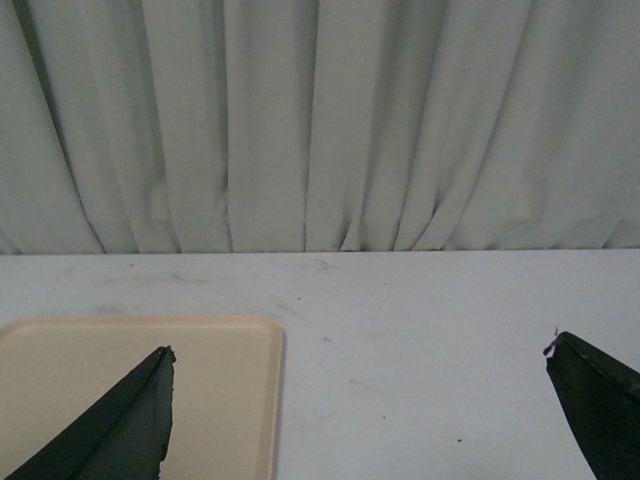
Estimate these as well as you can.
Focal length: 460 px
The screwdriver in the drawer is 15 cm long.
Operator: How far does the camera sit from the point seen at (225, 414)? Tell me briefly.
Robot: Roughly 400 millimetres.
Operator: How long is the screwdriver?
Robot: The screwdriver is 15 cm long.
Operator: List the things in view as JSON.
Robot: ["curtain", "white tabletop", "beige tray or board", "two dark gripper fingers"]
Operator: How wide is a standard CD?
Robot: A standard CD is 12 cm across.
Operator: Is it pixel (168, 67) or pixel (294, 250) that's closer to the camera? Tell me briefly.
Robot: Pixel (168, 67).
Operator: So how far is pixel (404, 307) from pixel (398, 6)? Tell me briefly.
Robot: Roughly 324 millimetres in a straight line.
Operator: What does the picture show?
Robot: A white tabletop with a beige tray or board on the left, a pale grey curtain behind it, and two dark gripper fingers at the lower edges.
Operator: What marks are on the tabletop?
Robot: Faint smudges and small dark specks
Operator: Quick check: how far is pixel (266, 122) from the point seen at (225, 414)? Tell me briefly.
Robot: Just about 310 millimetres.
